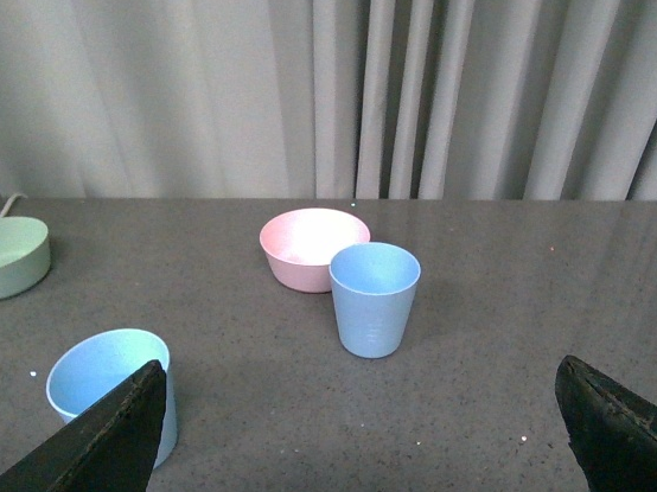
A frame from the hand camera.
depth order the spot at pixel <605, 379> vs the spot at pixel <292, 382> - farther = spot at pixel <292, 382>
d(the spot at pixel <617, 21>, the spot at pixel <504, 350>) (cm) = 43.3
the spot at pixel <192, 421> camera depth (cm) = 36.3
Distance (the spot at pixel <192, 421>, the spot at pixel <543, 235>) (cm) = 48.7
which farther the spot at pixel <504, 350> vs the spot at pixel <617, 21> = spot at pixel <617, 21>
